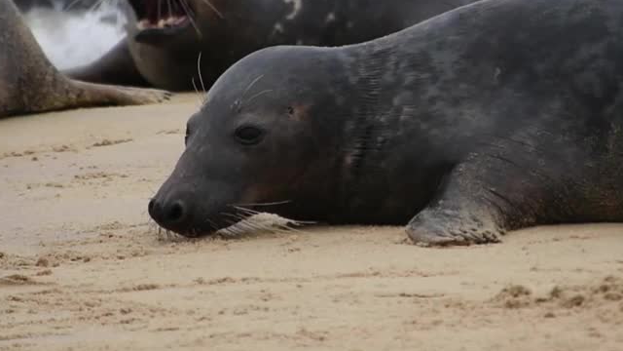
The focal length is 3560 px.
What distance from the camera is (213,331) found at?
279 inches

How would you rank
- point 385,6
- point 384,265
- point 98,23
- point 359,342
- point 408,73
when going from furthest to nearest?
point 98,23 → point 385,6 → point 408,73 → point 384,265 → point 359,342

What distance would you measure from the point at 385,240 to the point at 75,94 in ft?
19.7

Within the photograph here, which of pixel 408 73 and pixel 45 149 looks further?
pixel 45 149

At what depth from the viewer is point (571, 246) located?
8.67 meters

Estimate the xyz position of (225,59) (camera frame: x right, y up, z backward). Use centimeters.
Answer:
(-37, 50, -1536)

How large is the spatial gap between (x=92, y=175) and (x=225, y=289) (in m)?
3.94

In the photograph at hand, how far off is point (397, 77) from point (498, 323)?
3216 millimetres

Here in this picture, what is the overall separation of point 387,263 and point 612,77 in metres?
1.32

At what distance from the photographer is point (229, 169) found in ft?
32.0

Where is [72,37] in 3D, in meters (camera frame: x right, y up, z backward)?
(-1.44, 0.83, -21.51)

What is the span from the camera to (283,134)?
32.2ft

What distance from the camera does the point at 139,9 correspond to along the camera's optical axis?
15101 millimetres

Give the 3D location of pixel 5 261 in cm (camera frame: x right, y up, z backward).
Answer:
(-78, -22, -905)

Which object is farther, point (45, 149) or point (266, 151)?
point (45, 149)

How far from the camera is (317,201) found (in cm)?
992

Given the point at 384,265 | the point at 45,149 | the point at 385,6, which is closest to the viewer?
the point at 384,265

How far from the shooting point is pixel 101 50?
2103cm

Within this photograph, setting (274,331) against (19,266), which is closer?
(274,331)

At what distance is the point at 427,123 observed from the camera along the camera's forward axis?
973 centimetres

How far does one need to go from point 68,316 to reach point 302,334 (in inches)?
34.2

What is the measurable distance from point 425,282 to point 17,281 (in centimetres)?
116

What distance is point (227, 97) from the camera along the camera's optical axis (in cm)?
995
